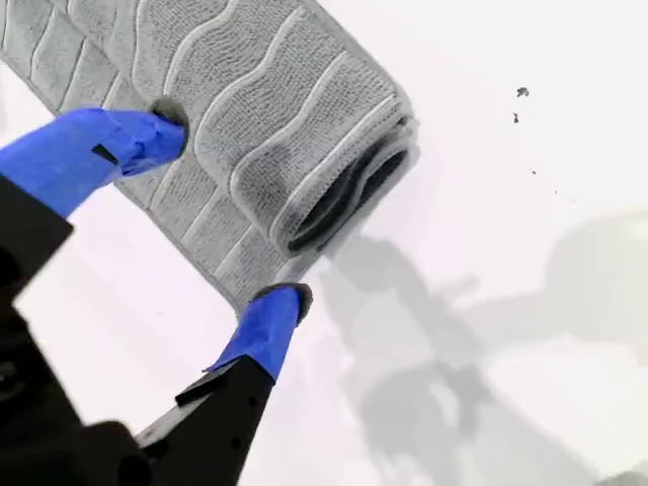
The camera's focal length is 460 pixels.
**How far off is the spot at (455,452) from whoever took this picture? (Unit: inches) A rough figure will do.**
8 inches.

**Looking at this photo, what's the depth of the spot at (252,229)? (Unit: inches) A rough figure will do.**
8 inches.

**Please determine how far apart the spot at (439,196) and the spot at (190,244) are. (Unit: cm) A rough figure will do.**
12 centimetres.

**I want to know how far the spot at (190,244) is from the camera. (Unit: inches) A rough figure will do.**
9 inches.

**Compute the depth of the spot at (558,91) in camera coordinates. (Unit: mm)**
145 millimetres.

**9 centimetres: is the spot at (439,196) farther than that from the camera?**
Yes.

